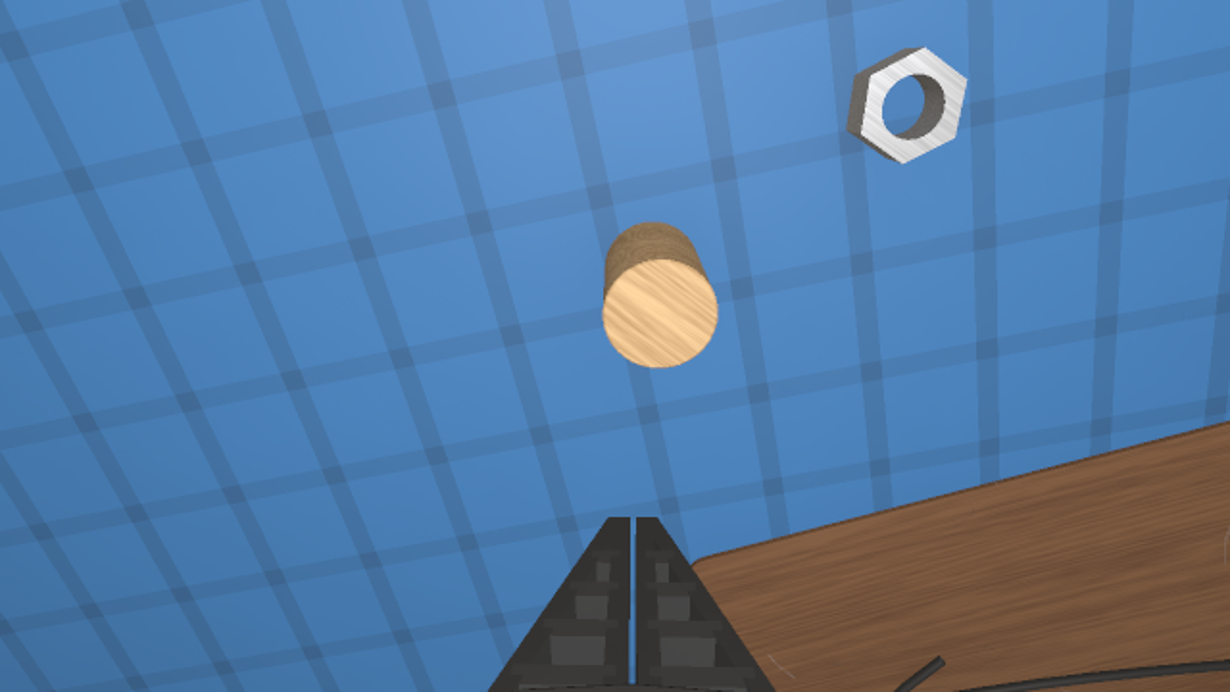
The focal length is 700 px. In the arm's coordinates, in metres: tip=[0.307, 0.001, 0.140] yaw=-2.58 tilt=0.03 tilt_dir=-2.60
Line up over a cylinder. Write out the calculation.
Cylinder: at (658, 296)
Spot straight below the gripper: (624, 329)
Offset right in the picture ≈ 0.011 m
Offset up in the picture ≈ 0.011 m
Picture right, in the arm's axes = (cos(yaw), sin(yaw)) = (cos(-2.58), sin(-2.58)) = (-0.846, -0.533)
Picture up, in the arm's axes = (-sin(yaw), cos(yaw)) = (0.533, -0.846)
Move = offset right × picture right + offset up × picture up = 0.011 × (-0.846, -0.533) + 0.011 × (0.533, -0.846) = (-0.003, -0.015) m
Target = tip + move = (0.307, 0.001) + (-0.003, -0.015) = (0.304, -0.014) m
Distance to move = √((-0.003)² + (-0.015)²) = 0.015 m
Lined up before the move (within 0.02 m)? 0.015 < 0.02, so yes
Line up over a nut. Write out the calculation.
Nut: at (933, 116)
Spot straight below the gripper: (624, 329)
Offset right in the picture ≈ 0.107 m
Offset up in the picture ≈ 0.061 m
Picture right, in the arm's axes = (cos(yaw), sin(yaw)) = (cos(-2.58), sin(-2.58)) = (-0.846, -0.533)
Picture up, in the arm's axes = (-sin(yaw), cos(yaw)) = (0.533, -0.846)
Move = offset right × picture right + offset up × picture up = 0.107 × (-0.846, -0.533) + 0.061 × (0.533, -0.846) = (-0.058, -0.109) m
Target = tip + move = (0.307, 0.001) + (-0.058, -0.109) = (0.249, -0.108) m
Distance to move = √((-0.058)² + (-0.109)²) = 0.123 m
Lined up before the move (within 0.02 m)? 0.123 ≥ 0.02, so no
